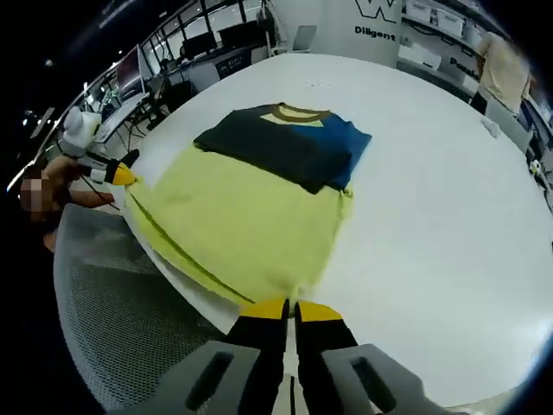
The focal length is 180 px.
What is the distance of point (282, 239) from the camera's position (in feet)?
0.704

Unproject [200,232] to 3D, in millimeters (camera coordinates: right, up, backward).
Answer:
(-118, -21, -229)

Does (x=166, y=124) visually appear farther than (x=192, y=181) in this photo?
Yes

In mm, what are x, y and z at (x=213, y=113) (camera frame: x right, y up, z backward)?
(-207, 293, -429)

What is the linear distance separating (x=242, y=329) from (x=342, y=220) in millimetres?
186

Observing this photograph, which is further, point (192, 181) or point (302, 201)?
point (192, 181)

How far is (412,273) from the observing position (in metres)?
0.179

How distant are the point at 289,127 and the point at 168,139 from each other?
352 mm

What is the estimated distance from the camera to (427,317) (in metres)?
0.147

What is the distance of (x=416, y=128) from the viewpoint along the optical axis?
31.2 cm

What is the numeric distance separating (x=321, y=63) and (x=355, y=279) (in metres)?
0.875

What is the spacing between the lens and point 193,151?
0.335 meters

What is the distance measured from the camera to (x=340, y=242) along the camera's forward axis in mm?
212

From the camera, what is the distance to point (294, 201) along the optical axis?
0.240m

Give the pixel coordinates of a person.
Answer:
(501, 60)

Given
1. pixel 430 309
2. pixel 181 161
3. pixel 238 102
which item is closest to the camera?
pixel 430 309

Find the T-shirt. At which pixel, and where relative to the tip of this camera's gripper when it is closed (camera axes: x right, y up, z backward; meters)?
[242, 216], offset (-0.070, 0.055, -0.108)

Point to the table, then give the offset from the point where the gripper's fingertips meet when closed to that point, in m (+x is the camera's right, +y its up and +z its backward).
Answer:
[432,190], offset (0.231, 0.099, -0.103)

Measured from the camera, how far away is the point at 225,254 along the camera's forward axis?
0.209 m

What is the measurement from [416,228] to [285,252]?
0.183m
